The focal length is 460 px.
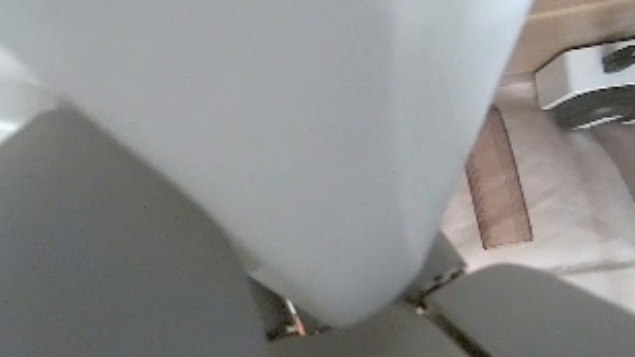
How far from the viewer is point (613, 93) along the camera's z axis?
58.3cm

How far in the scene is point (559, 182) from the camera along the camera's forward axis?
1.982 feet

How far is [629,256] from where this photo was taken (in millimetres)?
583

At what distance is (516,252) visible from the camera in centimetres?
59.5

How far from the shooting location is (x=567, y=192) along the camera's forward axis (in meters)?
0.601

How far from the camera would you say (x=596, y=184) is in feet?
1.982

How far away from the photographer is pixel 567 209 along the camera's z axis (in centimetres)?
59.7

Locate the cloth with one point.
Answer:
(180, 40)

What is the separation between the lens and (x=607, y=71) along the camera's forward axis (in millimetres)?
569
